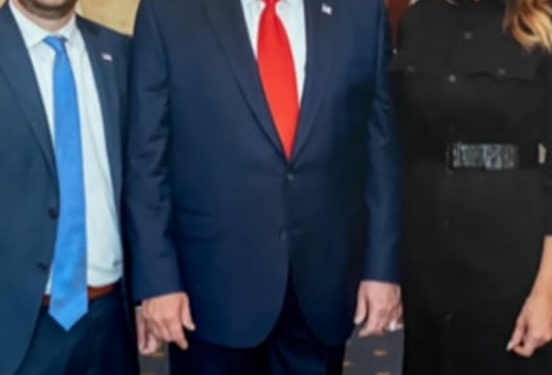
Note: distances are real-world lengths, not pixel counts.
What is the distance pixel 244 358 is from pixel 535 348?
0.67 m

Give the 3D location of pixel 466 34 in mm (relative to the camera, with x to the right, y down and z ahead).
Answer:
(422, -341, 2541)

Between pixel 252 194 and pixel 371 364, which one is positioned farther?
pixel 371 364

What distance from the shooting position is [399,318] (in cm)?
279

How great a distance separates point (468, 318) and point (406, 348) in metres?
0.22

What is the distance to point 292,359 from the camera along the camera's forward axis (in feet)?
9.00

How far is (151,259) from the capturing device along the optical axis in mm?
2560

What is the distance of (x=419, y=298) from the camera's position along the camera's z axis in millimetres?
2653

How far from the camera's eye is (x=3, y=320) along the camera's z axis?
2390mm

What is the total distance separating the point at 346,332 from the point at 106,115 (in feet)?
2.54

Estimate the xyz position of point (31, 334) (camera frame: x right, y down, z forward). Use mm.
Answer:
(-495, 297, 2394)

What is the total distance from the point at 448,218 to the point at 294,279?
38 centimetres

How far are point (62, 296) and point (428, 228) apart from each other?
2.68ft

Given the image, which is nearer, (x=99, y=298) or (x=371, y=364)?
(x=99, y=298)

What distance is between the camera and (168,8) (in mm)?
2640

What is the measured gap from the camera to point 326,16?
106 inches

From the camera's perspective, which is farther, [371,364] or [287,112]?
[371,364]

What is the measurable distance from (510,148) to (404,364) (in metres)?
0.60

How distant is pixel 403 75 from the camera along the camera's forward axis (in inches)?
104

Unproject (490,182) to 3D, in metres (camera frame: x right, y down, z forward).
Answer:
(0.47, -0.01, 2.52)

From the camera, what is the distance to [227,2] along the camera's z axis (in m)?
2.66
